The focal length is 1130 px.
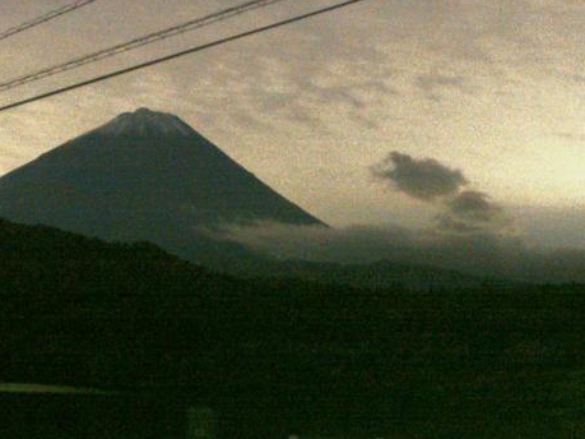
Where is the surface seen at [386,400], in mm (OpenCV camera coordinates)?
(3470, 6638, 41485)

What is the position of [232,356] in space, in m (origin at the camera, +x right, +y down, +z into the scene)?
(-2.50, 5.71, 46.82)

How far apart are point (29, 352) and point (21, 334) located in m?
1.75

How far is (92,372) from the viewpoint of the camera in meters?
44.2

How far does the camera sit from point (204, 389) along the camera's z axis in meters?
44.0

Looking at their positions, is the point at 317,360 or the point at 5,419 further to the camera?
the point at 317,360

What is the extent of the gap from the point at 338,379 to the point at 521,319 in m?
7.32

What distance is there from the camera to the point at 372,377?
43234 mm

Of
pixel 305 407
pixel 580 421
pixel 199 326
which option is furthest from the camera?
pixel 199 326

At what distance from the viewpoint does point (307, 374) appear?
146 feet

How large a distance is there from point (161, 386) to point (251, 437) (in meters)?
6.16

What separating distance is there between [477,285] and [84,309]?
57.7 ft

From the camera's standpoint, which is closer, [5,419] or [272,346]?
[5,419]

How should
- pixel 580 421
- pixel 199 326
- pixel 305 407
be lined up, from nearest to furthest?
pixel 580 421
pixel 305 407
pixel 199 326

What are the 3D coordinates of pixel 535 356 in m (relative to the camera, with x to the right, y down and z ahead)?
(8.35, 4.71, 38.88)

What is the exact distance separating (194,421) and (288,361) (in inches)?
947

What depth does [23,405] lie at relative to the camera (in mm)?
38604

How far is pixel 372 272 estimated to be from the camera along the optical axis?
239 ft

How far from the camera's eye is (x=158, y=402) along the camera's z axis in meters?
41.3

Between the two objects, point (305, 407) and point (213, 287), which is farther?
point (213, 287)

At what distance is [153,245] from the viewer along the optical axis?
230ft

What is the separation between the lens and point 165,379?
4436 cm

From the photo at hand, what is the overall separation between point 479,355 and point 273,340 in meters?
9.47
